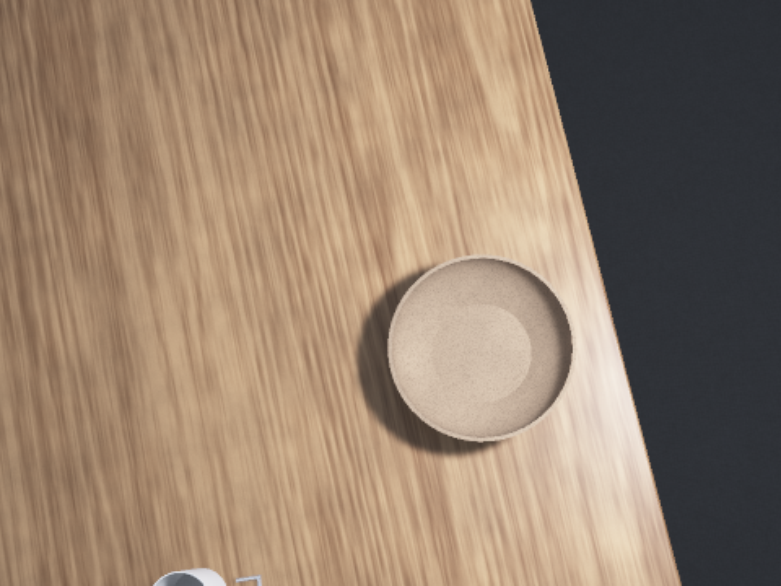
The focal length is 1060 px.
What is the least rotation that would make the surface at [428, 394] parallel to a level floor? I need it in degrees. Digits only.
42

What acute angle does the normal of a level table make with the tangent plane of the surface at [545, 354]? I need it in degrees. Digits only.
52

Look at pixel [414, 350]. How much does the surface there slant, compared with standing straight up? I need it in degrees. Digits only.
49

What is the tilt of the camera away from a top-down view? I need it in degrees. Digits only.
12

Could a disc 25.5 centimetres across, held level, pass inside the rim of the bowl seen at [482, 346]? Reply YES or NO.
NO

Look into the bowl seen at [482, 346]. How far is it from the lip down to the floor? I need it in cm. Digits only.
4.2

